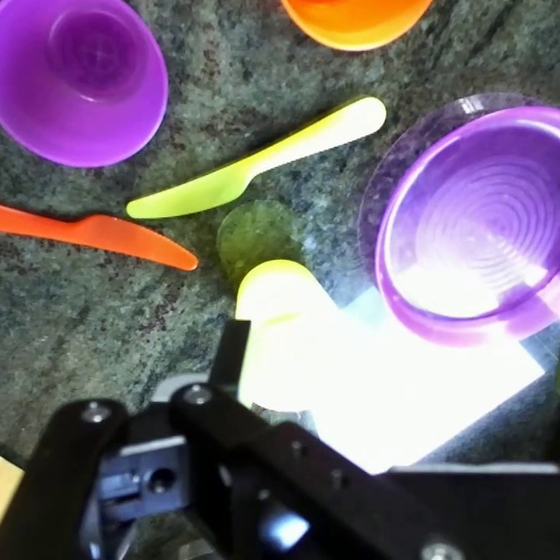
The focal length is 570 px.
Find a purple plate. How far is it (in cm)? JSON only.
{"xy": [498, 218], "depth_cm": 41.3}
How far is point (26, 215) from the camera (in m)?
0.350
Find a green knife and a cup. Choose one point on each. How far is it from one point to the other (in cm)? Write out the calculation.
Green knife: at (261, 163), depth: about 36.1 cm
Cup: at (278, 299), depth: about 34.0 cm
Offset across the image: about 8.6 cm
Depth offset = 36.1 - 34.0 = 2.1 cm
Distance = sqrt(offset across the image^2 + depth offset^2) = sqrt(8.6^2 + 2.1^2) = 8.9 cm
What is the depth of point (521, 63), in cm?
36.4
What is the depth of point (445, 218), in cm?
40.6
